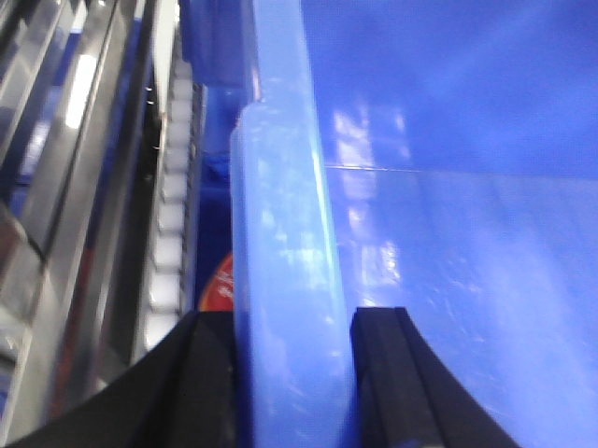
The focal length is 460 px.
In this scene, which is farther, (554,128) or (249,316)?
(554,128)

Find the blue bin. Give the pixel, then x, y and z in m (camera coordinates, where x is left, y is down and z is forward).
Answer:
(289, 233), at (0.000, 0.006, 0.105)

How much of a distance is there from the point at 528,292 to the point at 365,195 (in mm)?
123

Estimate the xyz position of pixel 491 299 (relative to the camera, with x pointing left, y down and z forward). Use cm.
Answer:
(-13.1, 6.0, 30.0)

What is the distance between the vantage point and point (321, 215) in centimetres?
10.8

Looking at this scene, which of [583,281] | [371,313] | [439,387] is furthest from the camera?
[583,281]

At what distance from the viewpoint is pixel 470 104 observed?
0.28 meters

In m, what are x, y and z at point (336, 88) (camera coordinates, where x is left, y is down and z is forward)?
(-0.029, -0.070, 0.272)

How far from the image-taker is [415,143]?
1.038 ft

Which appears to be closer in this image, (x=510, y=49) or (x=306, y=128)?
(x=306, y=128)

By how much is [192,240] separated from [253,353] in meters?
0.34

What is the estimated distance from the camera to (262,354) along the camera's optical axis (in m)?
0.09

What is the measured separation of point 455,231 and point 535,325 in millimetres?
75

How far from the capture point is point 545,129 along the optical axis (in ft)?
0.99

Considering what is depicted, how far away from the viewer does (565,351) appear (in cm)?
29.0

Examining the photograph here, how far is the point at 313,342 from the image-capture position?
0.09 metres

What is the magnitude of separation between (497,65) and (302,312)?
0.22 metres

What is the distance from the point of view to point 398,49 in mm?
244
